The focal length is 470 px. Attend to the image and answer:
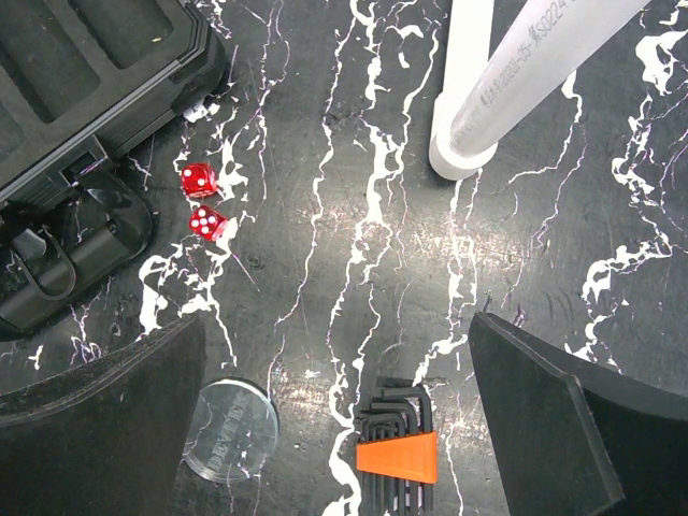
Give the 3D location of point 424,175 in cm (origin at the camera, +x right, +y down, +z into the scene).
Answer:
(5.2, -5.3, 30.4)

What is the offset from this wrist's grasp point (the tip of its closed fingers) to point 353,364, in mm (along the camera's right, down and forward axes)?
(8, 48, 151)

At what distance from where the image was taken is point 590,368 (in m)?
0.095

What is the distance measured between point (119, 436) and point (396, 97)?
270 mm

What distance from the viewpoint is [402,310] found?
11.83 inches

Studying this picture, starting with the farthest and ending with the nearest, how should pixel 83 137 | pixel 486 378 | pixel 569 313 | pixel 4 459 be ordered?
1. pixel 569 313
2. pixel 83 137
3. pixel 486 378
4. pixel 4 459

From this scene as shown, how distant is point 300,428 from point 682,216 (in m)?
0.281

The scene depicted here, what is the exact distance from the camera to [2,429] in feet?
0.198

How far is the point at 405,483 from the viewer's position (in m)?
0.291

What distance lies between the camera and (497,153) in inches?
11.93

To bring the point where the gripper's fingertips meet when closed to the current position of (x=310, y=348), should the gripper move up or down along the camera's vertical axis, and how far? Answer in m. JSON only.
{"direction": "down", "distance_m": 0.038}

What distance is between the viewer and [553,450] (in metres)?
0.091

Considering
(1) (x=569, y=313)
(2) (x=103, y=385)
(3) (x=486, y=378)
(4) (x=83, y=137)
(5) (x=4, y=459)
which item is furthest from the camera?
(1) (x=569, y=313)

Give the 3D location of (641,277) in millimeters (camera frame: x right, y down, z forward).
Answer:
(190, 13, 295)

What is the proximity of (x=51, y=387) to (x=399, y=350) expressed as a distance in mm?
234

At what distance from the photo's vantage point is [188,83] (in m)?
0.279

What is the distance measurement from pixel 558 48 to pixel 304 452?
0.864 ft

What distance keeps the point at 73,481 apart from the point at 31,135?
0.249 m

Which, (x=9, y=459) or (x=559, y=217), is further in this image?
(x=559, y=217)

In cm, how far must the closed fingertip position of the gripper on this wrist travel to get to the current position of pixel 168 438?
5.9

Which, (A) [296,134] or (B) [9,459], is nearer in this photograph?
(B) [9,459]

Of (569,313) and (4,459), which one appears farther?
(569,313)

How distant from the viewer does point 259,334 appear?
11.94 inches

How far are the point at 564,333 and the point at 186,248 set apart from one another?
0.251m

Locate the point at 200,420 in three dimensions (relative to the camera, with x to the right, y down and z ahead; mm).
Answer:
(-92, 105, 299)

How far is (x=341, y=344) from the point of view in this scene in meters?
0.301

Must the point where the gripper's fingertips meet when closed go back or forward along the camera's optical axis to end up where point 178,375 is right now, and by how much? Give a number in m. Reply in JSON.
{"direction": "back", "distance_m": 0.027}
